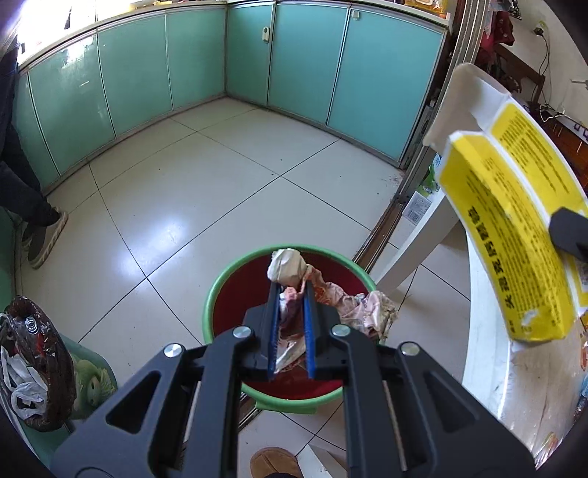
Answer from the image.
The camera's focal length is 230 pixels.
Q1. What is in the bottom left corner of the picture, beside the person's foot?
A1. A bin with a dark plastic bag

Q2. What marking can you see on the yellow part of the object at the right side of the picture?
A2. Lines of dark printed text

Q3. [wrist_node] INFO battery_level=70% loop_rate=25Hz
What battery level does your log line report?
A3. The log line reports a battery level of 70%.

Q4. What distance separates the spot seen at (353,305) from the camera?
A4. ~11.6 cm

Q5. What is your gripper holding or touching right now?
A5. My gripper has a crumpled pinkish-white piece of material at its fingertips, over a round basin.

